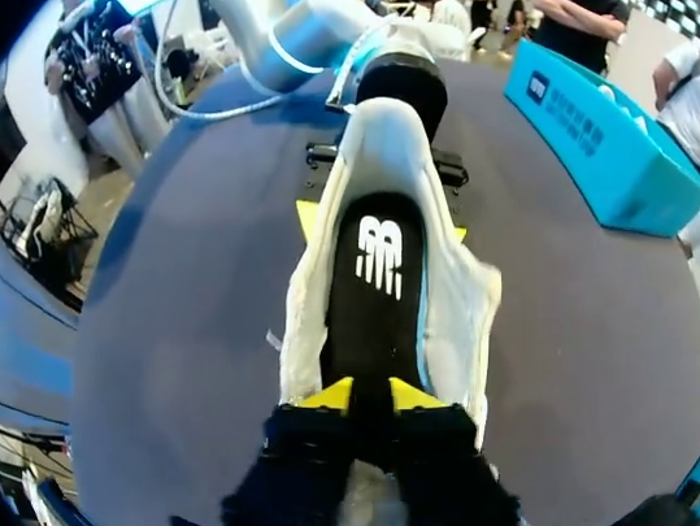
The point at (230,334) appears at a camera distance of 190 millimeters.
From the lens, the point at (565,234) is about 232 millimeters away.
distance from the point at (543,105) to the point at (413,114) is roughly 388 millimeters
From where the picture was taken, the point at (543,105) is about 313 millimeters away.
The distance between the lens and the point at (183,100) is 2246 millimeters.
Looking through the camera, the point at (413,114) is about 126 millimeters away.
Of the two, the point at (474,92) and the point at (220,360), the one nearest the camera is the point at (220,360).
